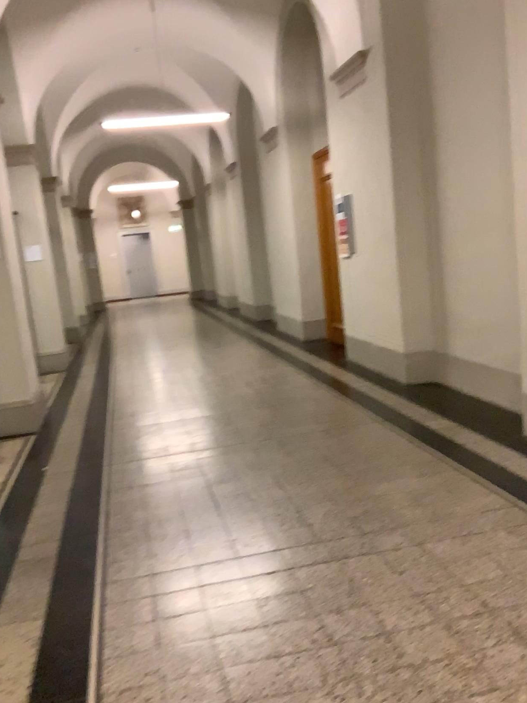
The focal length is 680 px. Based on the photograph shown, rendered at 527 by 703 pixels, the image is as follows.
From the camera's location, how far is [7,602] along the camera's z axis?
9.52 ft

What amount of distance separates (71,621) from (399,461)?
2234 mm

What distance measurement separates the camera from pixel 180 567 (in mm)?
3089

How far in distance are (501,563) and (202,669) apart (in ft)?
4.35

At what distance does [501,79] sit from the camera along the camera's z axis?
4535mm

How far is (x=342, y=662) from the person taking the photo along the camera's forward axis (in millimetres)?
2277

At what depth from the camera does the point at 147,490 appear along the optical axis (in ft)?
13.5

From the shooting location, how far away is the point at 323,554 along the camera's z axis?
3094 millimetres

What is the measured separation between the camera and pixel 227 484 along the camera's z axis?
411 cm

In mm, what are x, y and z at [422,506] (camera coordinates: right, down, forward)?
(812, 794, 3499)

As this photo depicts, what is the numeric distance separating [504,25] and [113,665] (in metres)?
4.16

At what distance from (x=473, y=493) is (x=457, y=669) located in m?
1.51

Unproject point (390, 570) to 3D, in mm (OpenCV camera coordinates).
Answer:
(535, 924, 2883)

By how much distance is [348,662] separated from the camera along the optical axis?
89.5 inches

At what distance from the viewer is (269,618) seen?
2599mm

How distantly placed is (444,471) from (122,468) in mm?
2081

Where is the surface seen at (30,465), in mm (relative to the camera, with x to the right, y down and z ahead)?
(-1655, 807, 4801)
